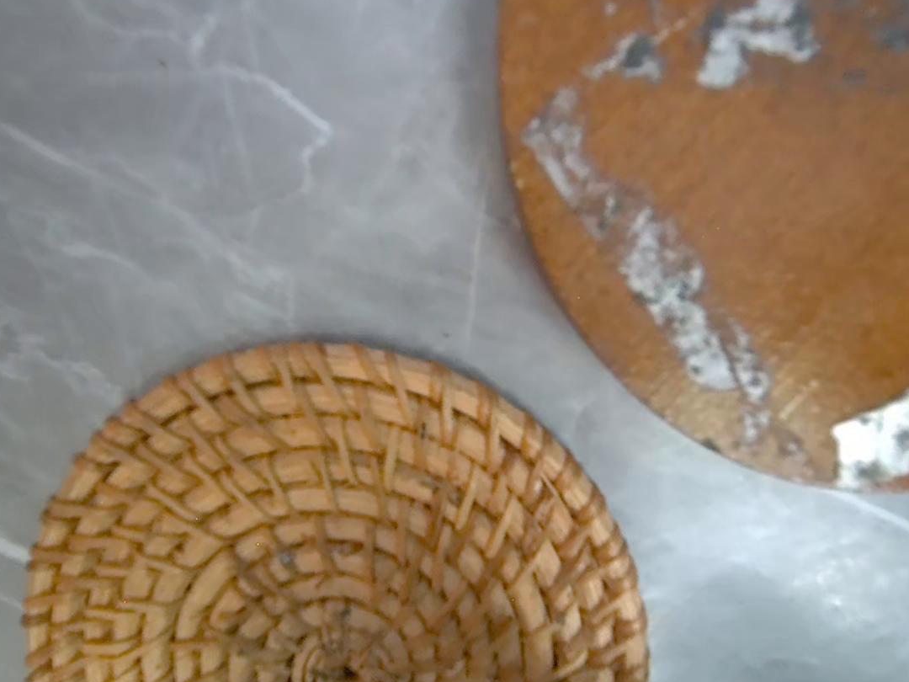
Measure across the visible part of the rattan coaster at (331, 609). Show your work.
Real size ≈ 10.5 cm
Opposite edges: (24, 625), (645, 634)
Size in the image = √((645 - 24)² + (634 - 625)²) = 621 px
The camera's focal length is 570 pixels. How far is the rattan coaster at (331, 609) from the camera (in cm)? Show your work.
Depth = focal length · real size / size in the image = 570 · 10.5 / 621 = 9.6 cm
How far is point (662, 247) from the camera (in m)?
0.074
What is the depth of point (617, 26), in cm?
6.8
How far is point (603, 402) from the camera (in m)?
0.090
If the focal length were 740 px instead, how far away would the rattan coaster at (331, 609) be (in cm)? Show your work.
Depth = focal length · real size / size in the image = 740 · 10.5 / 621 = 12.5 cm
